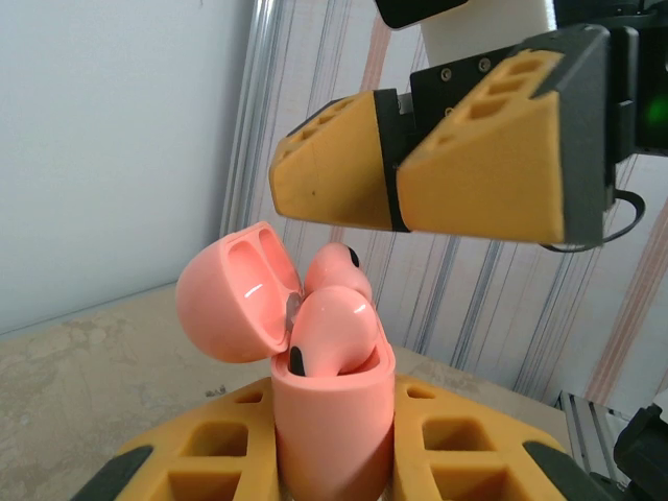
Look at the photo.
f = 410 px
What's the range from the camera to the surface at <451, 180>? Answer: approximately 0.094 m
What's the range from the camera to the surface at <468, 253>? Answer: approximately 0.736 m
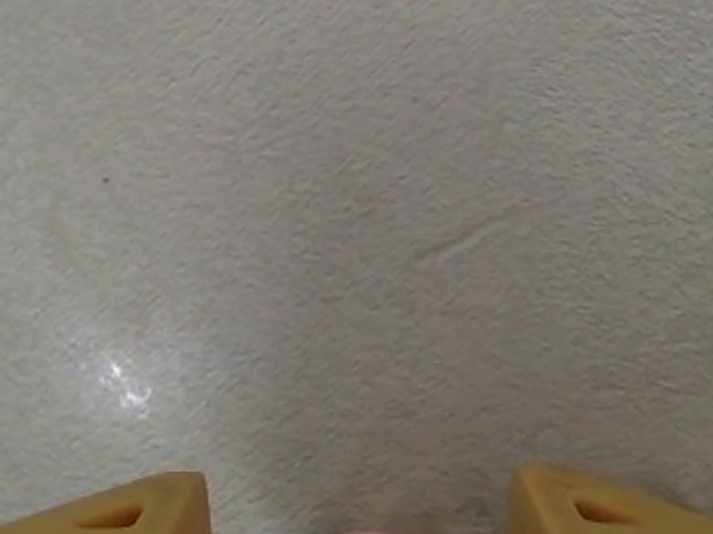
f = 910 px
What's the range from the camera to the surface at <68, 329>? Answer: approximately 0.121 m
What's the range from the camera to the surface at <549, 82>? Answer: approximately 0.095 m
